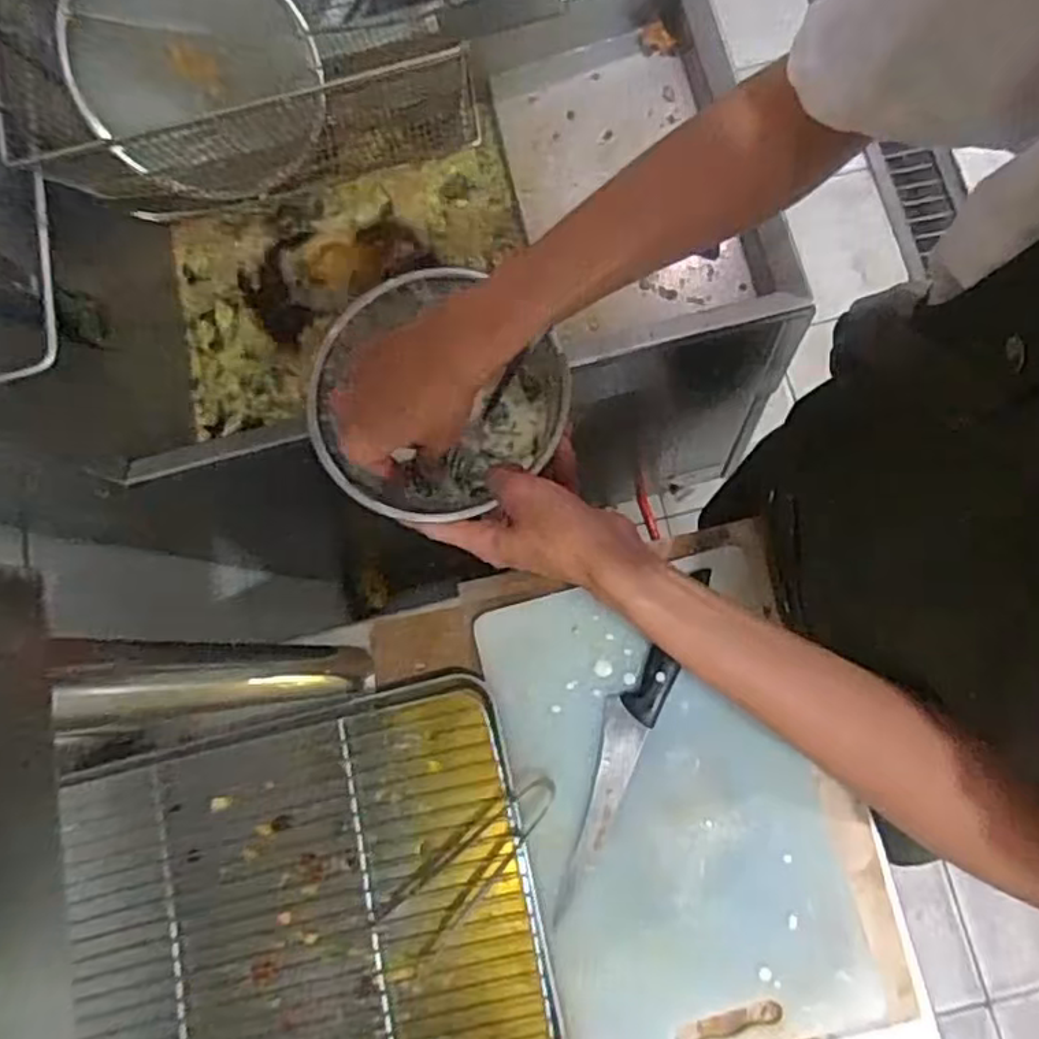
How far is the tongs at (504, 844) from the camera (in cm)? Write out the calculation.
Endpoints: (379, 931), (534, 777)
True span ≈ 16.4 cm
Span in pixels = sqrt((534 - 379)^2 + (931 - 777)^2) = 218 px
Focal length ≈ 800 px
Distance from the camera = focal length * true span / span in pixels = 800 * 16.4 / 218 = 60.2 cm
